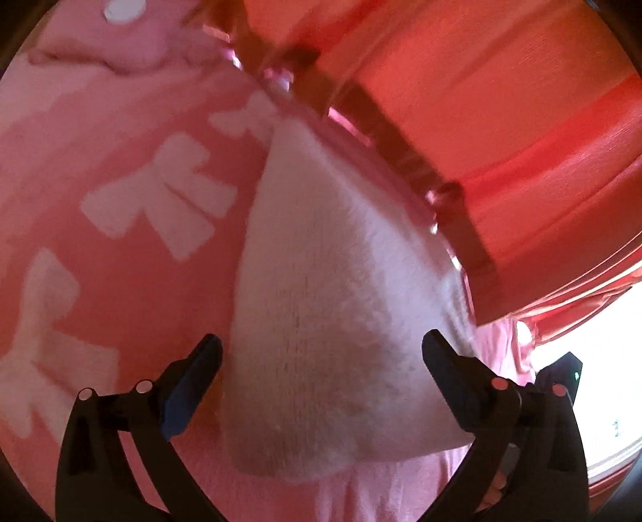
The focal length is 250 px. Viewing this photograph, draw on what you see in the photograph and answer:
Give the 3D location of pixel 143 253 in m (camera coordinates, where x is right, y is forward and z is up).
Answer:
(-0.101, 0.116, 0.005)

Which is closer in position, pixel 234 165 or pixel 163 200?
pixel 163 200

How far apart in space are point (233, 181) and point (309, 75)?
183 millimetres

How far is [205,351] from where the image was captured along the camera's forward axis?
0.093m

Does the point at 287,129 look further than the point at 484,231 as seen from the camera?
No

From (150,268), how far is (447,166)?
0.379 meters

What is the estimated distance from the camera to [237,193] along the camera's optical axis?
175mm

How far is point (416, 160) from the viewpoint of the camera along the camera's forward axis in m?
0.330

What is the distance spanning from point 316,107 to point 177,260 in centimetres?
26.6

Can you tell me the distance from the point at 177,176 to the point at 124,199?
0.043 meters

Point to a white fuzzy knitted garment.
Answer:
(334, 305)

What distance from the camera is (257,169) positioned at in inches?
7.80

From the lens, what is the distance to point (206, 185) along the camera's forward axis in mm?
160

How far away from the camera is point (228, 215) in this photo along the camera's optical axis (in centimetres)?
16.3

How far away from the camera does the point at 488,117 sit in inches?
8.72

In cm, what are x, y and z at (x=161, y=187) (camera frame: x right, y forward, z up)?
(-10.6, 13.6, 5.0)

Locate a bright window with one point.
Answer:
[593,382]

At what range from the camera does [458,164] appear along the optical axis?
0.997 ft

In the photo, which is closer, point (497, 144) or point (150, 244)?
point (150, 244)
